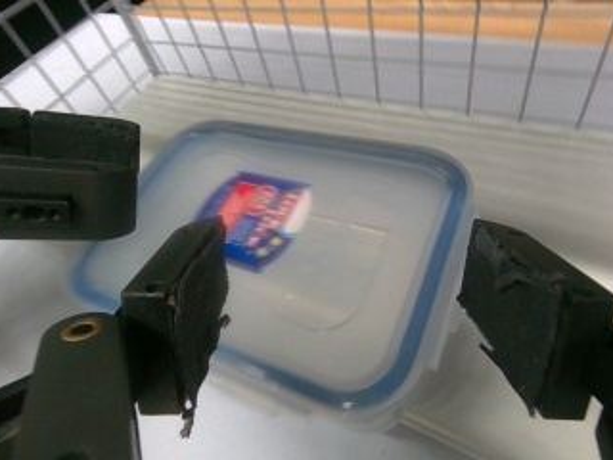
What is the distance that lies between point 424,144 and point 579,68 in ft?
0.361

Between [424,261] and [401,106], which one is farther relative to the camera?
[401,106]

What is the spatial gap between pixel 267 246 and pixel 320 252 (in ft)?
0.062

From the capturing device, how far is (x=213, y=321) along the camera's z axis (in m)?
0.080

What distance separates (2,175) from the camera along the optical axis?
0.115m

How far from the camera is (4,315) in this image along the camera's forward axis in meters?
0.224

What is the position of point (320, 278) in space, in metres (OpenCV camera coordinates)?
(0.004, 0.013, 0.108)

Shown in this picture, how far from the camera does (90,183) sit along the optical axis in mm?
122

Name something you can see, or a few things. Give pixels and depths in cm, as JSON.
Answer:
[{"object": "container", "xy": [347, 259], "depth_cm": 10.8}]

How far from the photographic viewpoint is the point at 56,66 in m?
0.413

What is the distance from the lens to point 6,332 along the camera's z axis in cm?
21.7

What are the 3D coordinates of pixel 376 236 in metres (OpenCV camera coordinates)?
(0.019, 0.002, 0.111)

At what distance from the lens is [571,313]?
0.204 feet

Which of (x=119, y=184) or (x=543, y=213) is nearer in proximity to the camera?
(x=119, y=184)

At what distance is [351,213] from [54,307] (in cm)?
18.4

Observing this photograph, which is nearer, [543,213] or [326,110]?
[543,213]

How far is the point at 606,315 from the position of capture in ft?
0.206

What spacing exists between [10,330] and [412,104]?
25.1 centimetres
